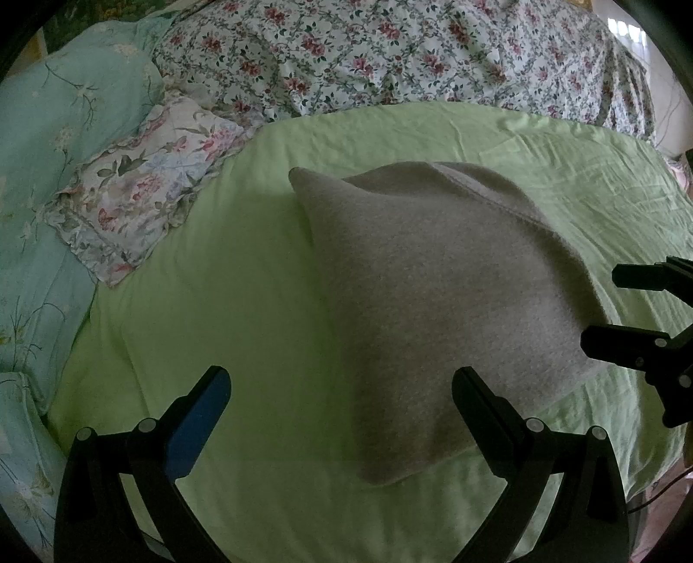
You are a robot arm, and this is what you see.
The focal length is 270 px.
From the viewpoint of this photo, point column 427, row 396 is 14 cm away.
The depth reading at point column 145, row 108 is 34 cm.
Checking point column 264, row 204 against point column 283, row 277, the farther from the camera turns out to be point column 264, row 204.
